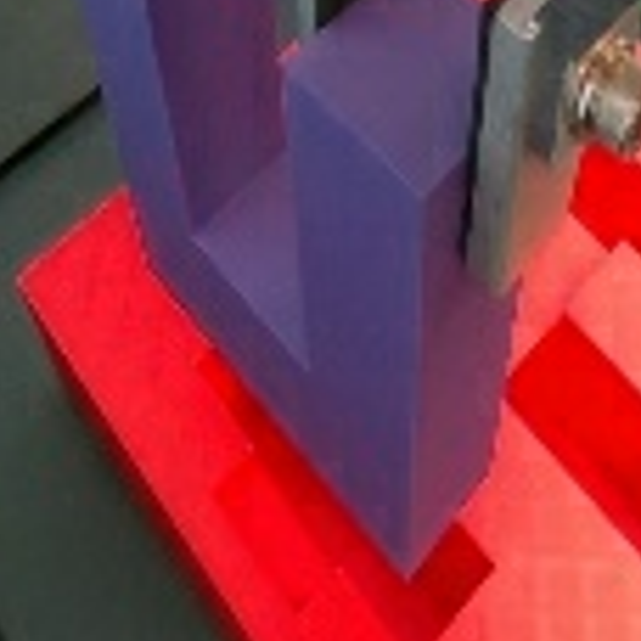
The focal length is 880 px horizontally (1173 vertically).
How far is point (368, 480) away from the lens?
190mm

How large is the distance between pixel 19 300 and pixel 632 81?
12.23 inches

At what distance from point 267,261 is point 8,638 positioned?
0.569ft

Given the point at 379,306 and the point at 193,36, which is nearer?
the point at 379,306

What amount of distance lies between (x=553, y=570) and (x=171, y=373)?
130 mm

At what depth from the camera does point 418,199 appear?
0.124m

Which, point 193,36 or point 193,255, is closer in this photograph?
point 193,36

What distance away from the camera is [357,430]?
0.182m

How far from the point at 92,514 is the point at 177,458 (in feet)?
0.225

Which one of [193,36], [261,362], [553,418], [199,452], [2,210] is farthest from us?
[2,210]

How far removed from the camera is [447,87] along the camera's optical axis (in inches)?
5.24

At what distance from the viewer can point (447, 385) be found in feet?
0.532

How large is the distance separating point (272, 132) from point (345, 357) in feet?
0.204

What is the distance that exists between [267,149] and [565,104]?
113mm

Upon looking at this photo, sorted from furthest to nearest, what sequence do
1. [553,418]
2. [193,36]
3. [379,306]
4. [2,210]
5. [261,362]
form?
1. [2,210]
2. [553,418]
3. [261,362]
4. [193,36]
5. [379,306]

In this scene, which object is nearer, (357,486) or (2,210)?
(357,486)

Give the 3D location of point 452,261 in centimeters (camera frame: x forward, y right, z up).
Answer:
(14.0, 2.1, 0.7)

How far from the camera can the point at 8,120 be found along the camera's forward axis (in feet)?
1.309

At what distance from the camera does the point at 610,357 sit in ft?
0.944

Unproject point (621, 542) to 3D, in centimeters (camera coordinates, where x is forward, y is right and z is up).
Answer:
(26.1, 9.1, -5.0)

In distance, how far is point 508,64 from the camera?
0.365 feet

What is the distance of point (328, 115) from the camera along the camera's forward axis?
133 millimetres

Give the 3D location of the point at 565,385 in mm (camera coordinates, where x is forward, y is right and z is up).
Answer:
(314, 89, -18)
